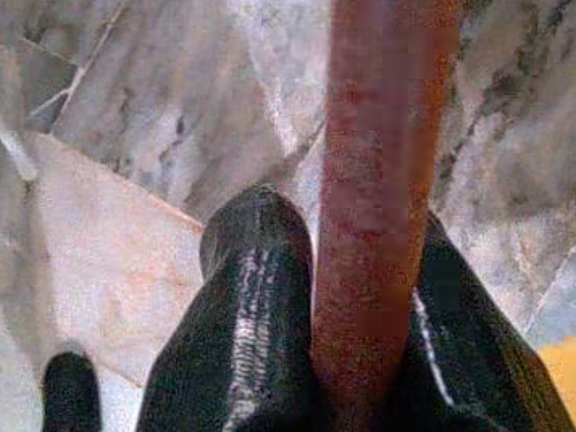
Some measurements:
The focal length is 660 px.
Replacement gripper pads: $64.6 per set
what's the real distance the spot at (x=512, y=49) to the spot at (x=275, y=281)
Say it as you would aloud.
Seventy-one centimetres.
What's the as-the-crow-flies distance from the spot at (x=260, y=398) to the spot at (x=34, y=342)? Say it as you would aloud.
Eighty centimetres.
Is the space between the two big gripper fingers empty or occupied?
It is occupied by a long reddish-brown bar.
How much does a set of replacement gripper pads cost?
A set of replacement gripper pads costs $64.6.
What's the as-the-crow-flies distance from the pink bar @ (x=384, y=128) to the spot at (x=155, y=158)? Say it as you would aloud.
Seventy-four centimetres.
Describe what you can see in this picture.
Two shiny black gripper fingers sit on either side of a long reddish-brown bar. Behind them is a grey and white surface with a marble look. A dark rounded shape is at the lower left, and a bit of something yellow shows at the right edge.
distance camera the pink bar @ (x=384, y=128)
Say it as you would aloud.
Five centimetres.
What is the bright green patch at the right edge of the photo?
It's yellow, not green, and unclear what it is.
